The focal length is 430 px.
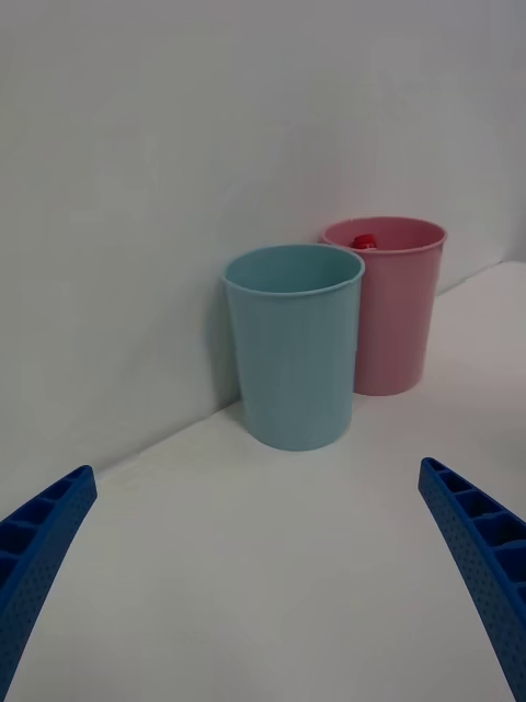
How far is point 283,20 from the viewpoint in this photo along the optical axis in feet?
1.564

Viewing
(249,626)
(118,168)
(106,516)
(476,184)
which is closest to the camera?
(249,626)

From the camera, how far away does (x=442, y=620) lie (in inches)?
14.15

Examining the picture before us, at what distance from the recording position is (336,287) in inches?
17.40

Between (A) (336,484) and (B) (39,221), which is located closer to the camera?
(B) (39,221)

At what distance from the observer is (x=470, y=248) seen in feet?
3.013

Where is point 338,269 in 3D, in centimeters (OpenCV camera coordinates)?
(9.7, -10.6, 54.5)

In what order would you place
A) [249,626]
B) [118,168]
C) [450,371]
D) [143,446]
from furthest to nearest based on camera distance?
[450,371], [143,446], [118,168], [249,626]

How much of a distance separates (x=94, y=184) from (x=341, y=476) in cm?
41.8

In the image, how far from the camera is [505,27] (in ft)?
2.339

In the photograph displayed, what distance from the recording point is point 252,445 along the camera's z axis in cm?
57.1

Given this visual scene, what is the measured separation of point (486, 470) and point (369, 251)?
29.1cm

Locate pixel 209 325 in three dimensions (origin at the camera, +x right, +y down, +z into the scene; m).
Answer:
(-0.069, -0.037, 0.575)

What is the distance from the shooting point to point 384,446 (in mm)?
551

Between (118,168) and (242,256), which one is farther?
(242,256)

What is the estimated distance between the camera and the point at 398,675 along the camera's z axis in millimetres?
328

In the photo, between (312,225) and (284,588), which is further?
(312,225)

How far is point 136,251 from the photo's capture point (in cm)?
47.7

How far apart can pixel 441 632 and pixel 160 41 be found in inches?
23.13

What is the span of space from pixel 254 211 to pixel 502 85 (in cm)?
57.8

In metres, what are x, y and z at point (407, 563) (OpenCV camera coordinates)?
(0.139, 0.200, 0.407)

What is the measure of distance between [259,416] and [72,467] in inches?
9.36

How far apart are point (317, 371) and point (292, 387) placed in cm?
3.5
